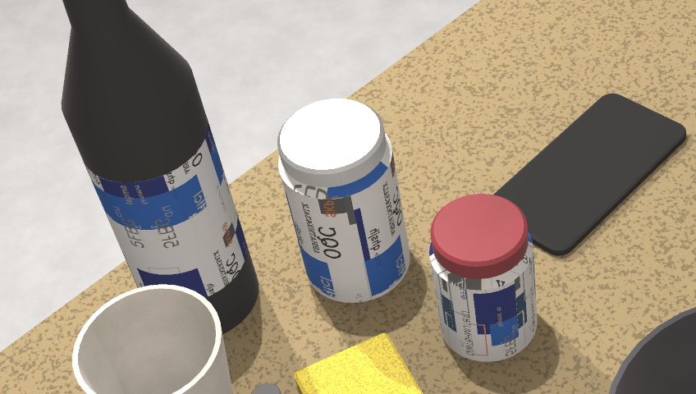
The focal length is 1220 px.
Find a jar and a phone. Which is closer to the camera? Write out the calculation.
Jar: pixel (483, 277), depth ≈ 68.9 cm
Phone: pixel (590, 170), depth ≈ 83.7 cm
Depths: 68.9 < 83.7
Answer: jar
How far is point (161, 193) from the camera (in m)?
0.697
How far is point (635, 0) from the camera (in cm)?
96.5
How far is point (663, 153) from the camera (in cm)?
83.8
